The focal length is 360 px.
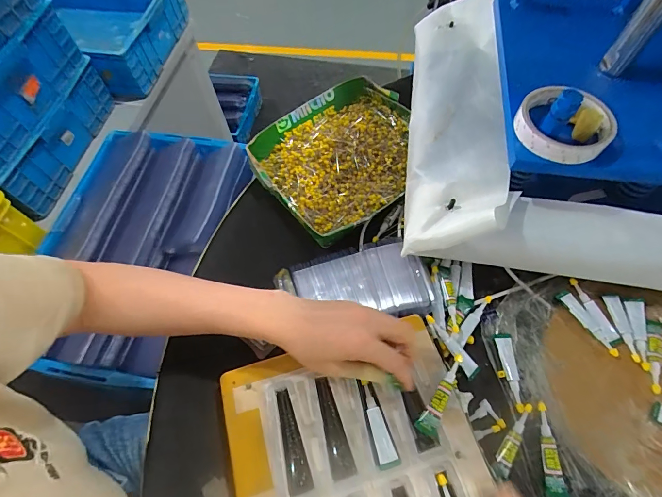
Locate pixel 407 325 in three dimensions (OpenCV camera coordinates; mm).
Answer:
(70, 71, 332)

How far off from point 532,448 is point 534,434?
1.4 centimetres

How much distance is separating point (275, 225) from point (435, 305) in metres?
0.253

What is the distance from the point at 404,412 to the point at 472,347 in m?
0.116

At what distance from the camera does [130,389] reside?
539mm

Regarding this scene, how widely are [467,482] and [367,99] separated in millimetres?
519

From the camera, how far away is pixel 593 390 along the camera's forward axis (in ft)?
1.275

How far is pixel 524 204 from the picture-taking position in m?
0.396

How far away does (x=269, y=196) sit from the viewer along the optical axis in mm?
518

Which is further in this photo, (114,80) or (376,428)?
(114,80)

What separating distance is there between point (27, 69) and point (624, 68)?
90.0cm

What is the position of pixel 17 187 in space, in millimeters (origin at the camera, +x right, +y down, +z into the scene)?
(-573, -112, 663)

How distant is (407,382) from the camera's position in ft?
1.064

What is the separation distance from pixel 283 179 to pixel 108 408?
0.414 metres

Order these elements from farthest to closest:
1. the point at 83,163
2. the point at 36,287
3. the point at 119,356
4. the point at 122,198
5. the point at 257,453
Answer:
the point at 83,163 → the point at 122,198 → the point at 119,356 → the point at 257,453 → the point at 36,287

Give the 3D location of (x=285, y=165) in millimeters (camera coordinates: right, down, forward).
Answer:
(-64, -117, 510)

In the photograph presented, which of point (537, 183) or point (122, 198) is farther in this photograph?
point (122, 198)

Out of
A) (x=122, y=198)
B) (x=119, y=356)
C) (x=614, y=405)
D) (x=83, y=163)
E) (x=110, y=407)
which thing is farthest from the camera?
(x=83, y=163)

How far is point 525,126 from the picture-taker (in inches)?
13.86

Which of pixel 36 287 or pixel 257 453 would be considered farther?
pixel 257 453

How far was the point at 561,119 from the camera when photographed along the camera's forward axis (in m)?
0.325

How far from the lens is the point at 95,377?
55.0 centimetres

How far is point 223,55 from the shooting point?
4.816 feet
